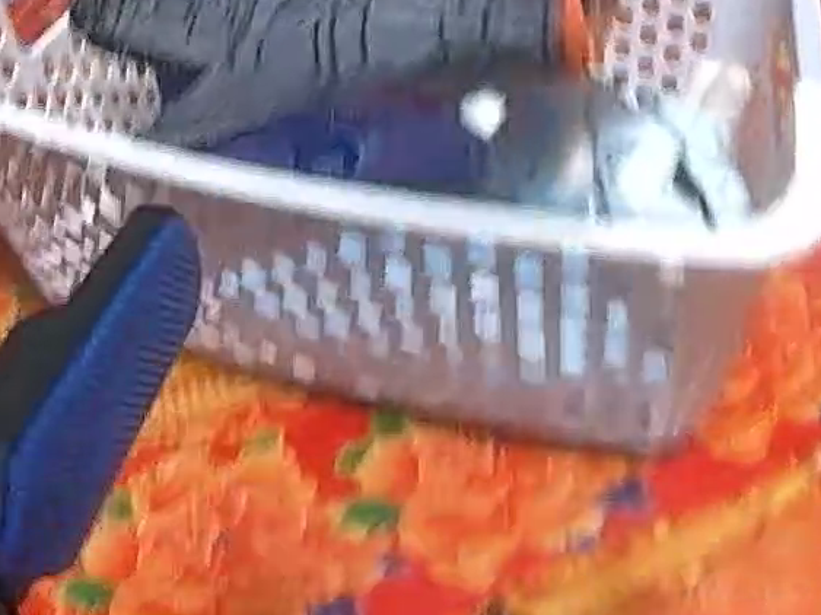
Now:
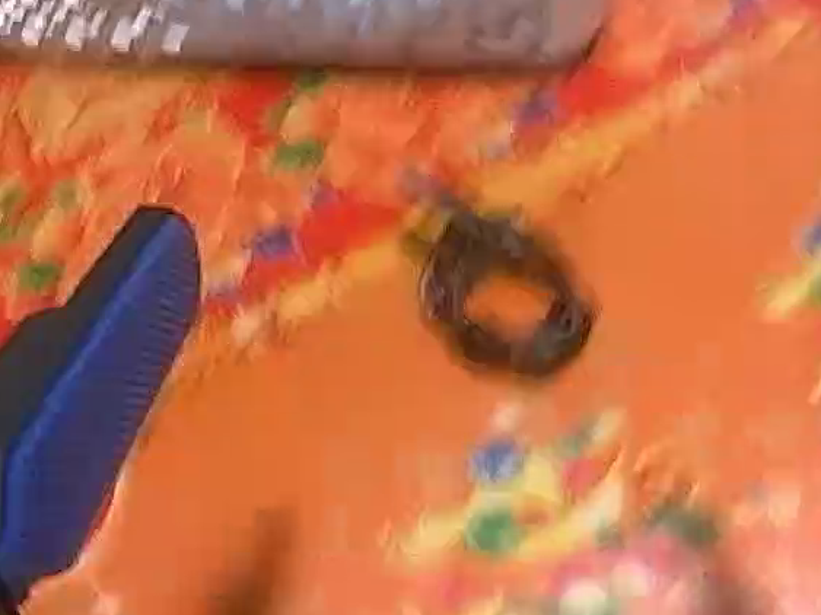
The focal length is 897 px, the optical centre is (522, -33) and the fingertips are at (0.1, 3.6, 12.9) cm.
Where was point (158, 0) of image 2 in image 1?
[229, 325]
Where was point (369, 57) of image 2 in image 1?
[456, 412]
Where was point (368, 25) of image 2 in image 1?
[459, 386]
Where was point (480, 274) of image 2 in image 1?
out of view
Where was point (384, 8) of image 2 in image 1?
[480, 374]
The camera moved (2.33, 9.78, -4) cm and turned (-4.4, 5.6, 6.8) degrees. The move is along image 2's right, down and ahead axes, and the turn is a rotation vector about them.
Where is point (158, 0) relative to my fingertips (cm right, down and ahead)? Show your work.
Match in image 1: (229, 325)
Lens distortion: too large to triangulate
Estimated depth ~ 30.7 cm
Right of the camera ~ -13.2 cm
Down from the camera ~ 1.2 cm
From the fingertips = (right, down, depth) - fingertips = (-13.2, 1.2, 30.7) - (0.1, 3.6, 12.9) = (-13.3, -2.4, 17.8) cm
Is that point where the fingertips would close? no
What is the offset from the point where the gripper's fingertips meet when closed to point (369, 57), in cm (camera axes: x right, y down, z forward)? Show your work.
Match in image 1: (456, 412)
Lens distortion: too large to triangulate
Estimated depth ~ 32.0 cm
Right of the camera = (x - centre x) * depth / focal length = (369 - 522) * 32.0 / 897 = -5.5 cm
Down from the camera = (y - centre y) * depth / focal length = (57 - (-33)) * 32.0 / 897 = 3.2 cm
From the fingertips = (right, down, depth) - fingertips = (-5.5, 3.2, 32.0) - (0.1, 3.6, 12.9) = (-5.6, -0.4, 19.1) cm
Is that point where the fingertips would close? no
